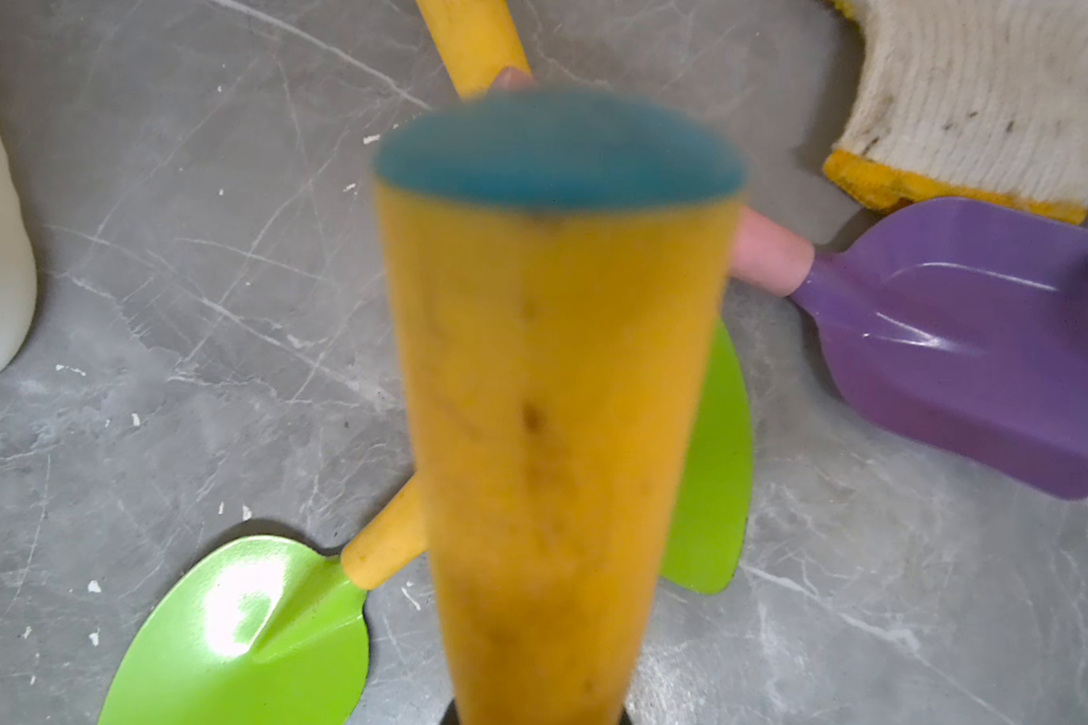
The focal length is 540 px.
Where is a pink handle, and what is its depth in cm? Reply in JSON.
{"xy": [771, 254], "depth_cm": 15.7}
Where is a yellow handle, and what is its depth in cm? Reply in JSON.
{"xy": [469, 39], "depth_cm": 15.4}
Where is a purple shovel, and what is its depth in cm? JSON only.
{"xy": [978, 310], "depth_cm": 16.3}
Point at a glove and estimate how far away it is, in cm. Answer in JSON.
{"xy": [1004, 25], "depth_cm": 16.1}
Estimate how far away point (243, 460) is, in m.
0.192
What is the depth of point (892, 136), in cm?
15.8
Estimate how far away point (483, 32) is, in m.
0.153
